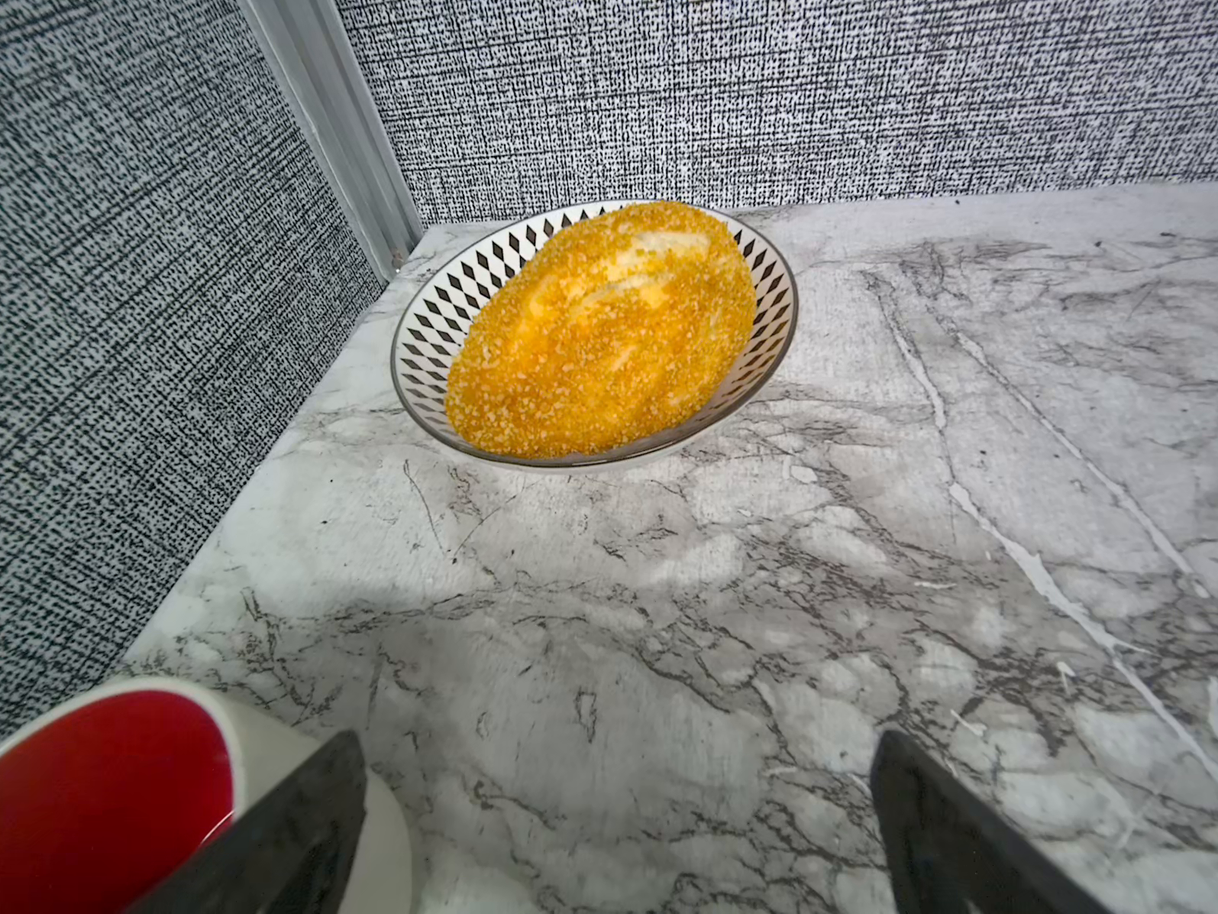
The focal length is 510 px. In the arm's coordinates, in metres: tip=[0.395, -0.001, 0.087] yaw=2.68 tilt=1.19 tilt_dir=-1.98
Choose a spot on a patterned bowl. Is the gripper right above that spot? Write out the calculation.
Patterned bowl: pixel (461, 283)
Going straight down, the gripper lands at: (636, 824)
Offset right in the picture ≈ -0.093 m
Offset up in the picture ≈ 0.251 m
Picture right, in the arm's axes = (cos(yaw), sin(yaw)) = (cos(2.68), sin(2.68)) = (-0.895, 0.445)
Picture up, in the arm's axes = (-sin(yaw), cos(yaw)) = (-0.445, -0.895)
Move = offset right · picture right + offset up · picture up = -0.093 · (-0.895, 0.445) + 0.251 · (-0.445, -0.895) = (-0.028, -0.266) m
Goal = tip + move = (0.395, -0.001) + (-0.028, -0.266) = (0.367, -0.267) m
Distance to move = √((-0.028)² + (-0.266)²) = 0.267 m
Lined up (within 0.02 m)? 0.267 ≥ 0.02, so no
